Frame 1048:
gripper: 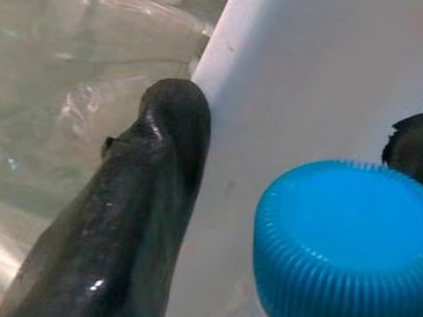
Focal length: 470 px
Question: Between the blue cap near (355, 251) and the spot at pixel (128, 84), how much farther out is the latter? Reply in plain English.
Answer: Relative to the camera, the spot at pixel (128, 84) is deeper than the blue cap near (355, 251) by 27.6 cm.

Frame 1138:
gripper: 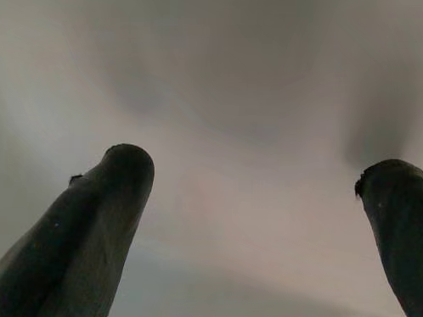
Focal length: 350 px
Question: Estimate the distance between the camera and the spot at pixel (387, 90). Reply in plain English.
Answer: The spot at pixel (387, 90) is at a depth of 8.9 cm.

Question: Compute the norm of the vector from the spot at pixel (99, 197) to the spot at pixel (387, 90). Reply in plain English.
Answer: The real-world distance between the spot at pixel (99, 197) and the spot at pixel (387, 90) is approximately 7.7 cm.

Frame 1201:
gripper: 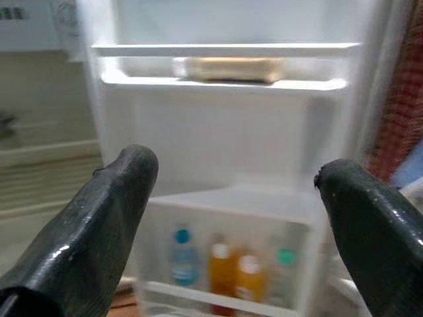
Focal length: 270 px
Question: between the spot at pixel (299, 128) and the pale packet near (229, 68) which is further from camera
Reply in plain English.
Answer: Between the spot at pixel (299, 128) and the pale packet near (229, 68), the object deeper in the scene is the spot at pixel (299, 128).

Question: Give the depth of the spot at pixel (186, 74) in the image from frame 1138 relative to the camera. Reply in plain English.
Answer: The camera depth at the spot at pixel (186, 74) in the image from frame 1138 is 9.5 cm.

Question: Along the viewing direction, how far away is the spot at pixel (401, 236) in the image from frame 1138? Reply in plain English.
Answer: Seen from the camera, the spot at pixel (401, 236) in the image from frame 1138 lies at a depth of 7.6 cm.

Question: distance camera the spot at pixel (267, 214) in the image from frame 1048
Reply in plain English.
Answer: The spot at pixel (267, 214) in the image from frame 1048 lies at roughly 6.9 cm from the camera.

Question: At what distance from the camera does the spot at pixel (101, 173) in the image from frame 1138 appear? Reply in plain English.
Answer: Seen from the camera, the spot at pixel (101, 173) in the image from frame 1138 lies at a depth of 8.1 cm.

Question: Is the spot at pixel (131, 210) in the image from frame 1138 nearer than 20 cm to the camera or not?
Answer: yes

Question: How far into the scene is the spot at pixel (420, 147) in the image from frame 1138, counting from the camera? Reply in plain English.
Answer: The spot at pixel (420, 147) in the image from frame 1138 has a depth from the camera of 9.4 cm.

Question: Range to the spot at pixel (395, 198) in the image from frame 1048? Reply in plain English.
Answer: The camera is separated from the spot at pixel (395, 198) in the image from frame 1048 by 6.7 cm.

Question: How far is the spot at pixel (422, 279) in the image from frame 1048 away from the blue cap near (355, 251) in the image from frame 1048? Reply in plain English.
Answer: The spot at pixel (422, 279) in the image from frame 1048 and the blue cap near (355, 251) in the image from frame 1048 sit about 0.9 cm from each other.

